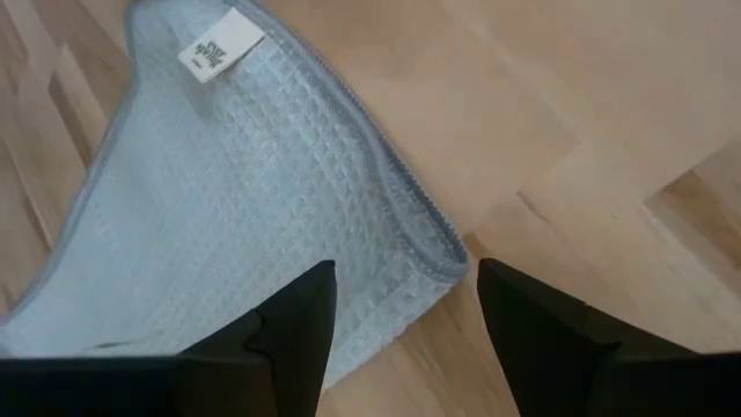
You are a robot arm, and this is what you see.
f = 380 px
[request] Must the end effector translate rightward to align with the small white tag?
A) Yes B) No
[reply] B)
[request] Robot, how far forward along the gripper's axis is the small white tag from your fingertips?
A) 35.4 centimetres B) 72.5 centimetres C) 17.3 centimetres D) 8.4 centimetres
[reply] D)
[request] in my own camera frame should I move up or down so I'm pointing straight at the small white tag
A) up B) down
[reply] A)
